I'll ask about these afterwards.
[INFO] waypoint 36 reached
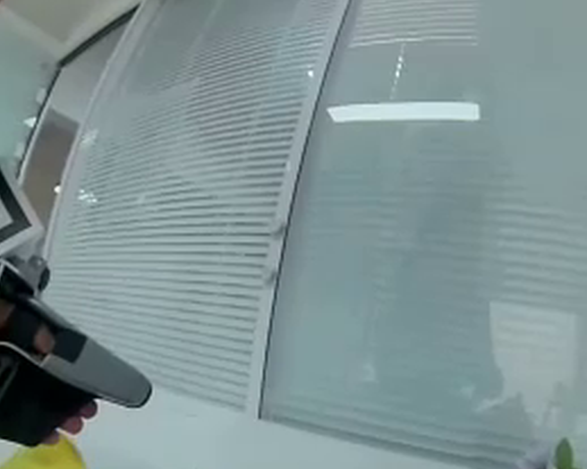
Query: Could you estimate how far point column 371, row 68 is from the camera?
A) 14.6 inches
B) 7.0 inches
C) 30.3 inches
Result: C) 30.3 inches
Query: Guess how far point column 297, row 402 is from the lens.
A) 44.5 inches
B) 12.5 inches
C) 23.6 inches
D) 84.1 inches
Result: C) 23.6 inches
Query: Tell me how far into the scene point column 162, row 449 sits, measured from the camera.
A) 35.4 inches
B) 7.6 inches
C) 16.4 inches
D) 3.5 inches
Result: C) 16.4 inches
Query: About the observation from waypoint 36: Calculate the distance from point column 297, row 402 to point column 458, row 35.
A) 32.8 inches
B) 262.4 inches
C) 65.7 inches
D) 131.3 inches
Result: A) 32.8 inches
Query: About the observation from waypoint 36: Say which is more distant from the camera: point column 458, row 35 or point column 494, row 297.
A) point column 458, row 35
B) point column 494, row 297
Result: A) point column 458, row 35
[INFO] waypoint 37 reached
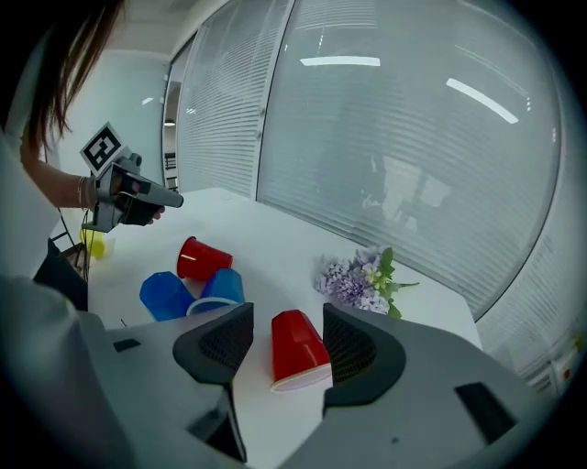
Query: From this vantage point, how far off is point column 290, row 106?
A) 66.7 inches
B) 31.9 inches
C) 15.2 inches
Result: C) 15.2 inches
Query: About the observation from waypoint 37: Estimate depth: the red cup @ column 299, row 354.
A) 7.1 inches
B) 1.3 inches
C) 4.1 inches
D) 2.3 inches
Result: C) 4.1 inches
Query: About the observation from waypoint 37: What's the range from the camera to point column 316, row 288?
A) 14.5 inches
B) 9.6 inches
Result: B) 9.6 inches
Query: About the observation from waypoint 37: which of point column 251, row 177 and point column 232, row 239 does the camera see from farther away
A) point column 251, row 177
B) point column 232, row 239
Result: A) point column 251, row 177
